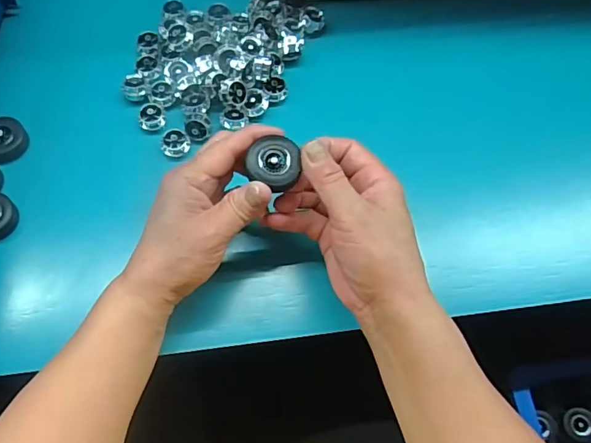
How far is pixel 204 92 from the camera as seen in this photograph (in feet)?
1.41

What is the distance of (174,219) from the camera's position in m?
0.30

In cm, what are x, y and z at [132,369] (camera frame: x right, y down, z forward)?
(-10.7, 9.7, 30.4)

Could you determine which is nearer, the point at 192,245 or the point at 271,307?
the point at 192,245

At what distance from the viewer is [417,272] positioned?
12.09 inches

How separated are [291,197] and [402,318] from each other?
0.11 meters

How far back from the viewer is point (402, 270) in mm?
298

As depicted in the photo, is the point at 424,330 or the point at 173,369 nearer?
the point at 424,330

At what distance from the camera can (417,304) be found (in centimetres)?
29.8

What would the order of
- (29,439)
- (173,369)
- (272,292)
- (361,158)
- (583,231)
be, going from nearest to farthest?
(29,439)
(361,158)
(272,292)
(583,231)
(173,369)

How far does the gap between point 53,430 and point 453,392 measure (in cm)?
23.4

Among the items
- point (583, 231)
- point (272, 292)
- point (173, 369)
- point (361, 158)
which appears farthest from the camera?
point (173, 369)

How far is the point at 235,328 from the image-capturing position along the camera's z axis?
36.3 cm

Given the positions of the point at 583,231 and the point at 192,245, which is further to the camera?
the point at 583,231

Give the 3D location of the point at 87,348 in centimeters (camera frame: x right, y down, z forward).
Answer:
(-13.2, 8.0, 29.3)

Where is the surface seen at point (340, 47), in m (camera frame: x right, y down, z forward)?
(0.043, -0.177, 0.504)

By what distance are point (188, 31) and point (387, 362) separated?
0.33 m

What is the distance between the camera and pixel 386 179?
0.33 meters

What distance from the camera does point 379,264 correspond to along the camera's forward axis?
295mm

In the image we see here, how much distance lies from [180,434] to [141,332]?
0.24 meters

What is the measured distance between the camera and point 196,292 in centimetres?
37.2

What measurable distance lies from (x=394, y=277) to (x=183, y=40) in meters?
0.29
